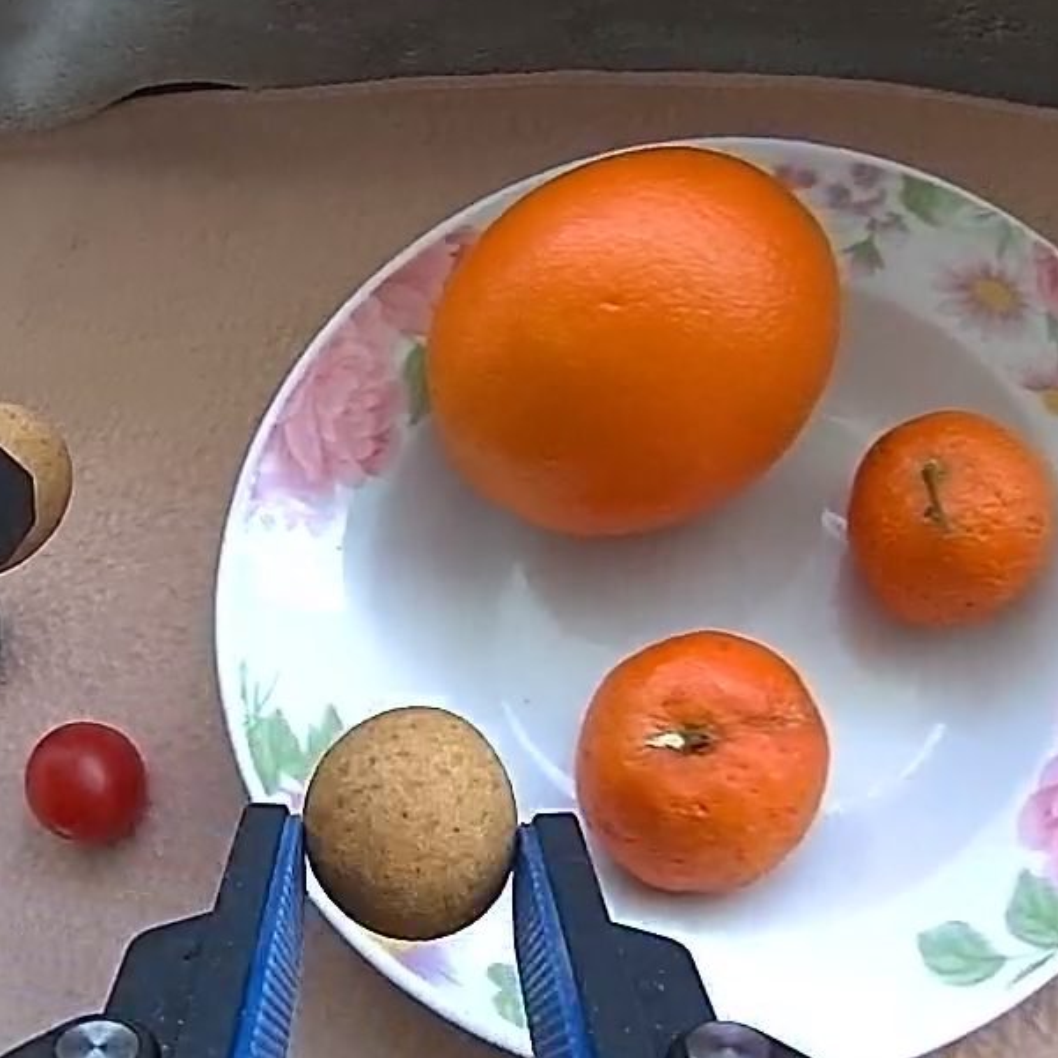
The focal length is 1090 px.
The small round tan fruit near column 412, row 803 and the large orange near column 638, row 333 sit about 8.3 cm from each other.
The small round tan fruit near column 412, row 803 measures 2.4 cm across.
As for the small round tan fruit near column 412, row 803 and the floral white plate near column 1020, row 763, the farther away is the floral white plate.
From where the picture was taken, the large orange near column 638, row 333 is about 16.0 cm away.
